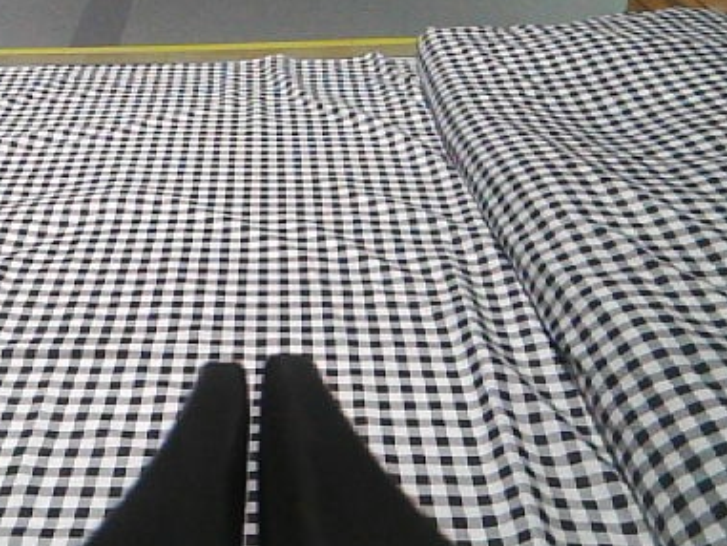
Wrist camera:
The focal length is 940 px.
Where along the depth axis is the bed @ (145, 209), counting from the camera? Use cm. around 108.1 centimetres
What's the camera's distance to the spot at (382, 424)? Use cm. around 78.8 centimetres
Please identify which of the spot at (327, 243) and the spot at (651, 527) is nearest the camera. the spot at (651, 527)
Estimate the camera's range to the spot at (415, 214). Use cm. around 107.9 centimetres
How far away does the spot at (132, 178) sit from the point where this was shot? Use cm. around 114.3 centimetres
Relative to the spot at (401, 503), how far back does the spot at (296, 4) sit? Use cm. around 335.1 centimetres
